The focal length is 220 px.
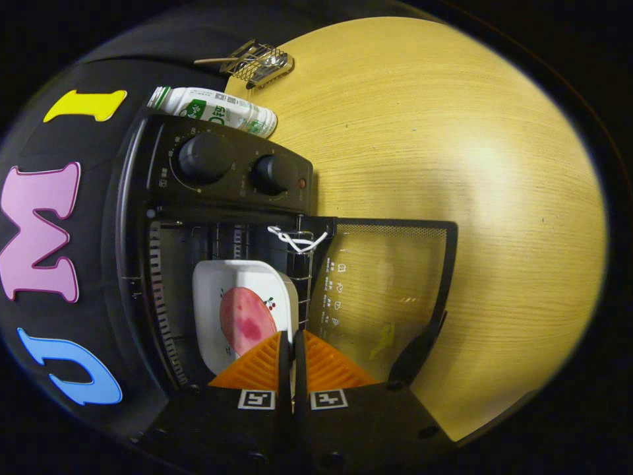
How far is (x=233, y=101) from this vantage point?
218 mm

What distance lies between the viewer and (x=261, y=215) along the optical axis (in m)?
0.172

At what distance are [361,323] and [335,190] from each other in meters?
0.166

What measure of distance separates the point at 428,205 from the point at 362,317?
0.143m

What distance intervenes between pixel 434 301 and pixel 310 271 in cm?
12.2

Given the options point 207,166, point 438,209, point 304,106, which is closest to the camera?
point 207,166

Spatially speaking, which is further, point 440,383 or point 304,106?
point 304,106

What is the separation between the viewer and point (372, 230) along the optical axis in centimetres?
17.1

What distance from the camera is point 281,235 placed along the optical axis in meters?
0.182

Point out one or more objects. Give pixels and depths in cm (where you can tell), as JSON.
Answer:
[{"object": "white square plate", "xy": [237, 277]}, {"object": "wooden table", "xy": [461, 165], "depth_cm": 15.6}, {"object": "small wire basket", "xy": [260, 63]}, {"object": "black toaster oven", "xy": [237, 171], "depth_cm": 14.3}, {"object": "wire rack", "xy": [300, 277]}, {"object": "white tie", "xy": [295, 243]}]

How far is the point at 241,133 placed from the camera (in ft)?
0.458

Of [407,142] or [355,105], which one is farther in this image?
[355,105]

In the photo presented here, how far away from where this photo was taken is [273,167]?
15.4cm

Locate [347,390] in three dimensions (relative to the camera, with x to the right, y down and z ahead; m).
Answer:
(0.014, 0.068, 0.064)

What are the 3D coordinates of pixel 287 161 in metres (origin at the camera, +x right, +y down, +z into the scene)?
(-0.022, -0.071, 0.165)

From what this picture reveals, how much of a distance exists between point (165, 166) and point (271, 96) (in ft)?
0.980

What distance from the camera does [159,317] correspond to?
0.105m

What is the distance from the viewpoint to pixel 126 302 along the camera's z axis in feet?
0.278
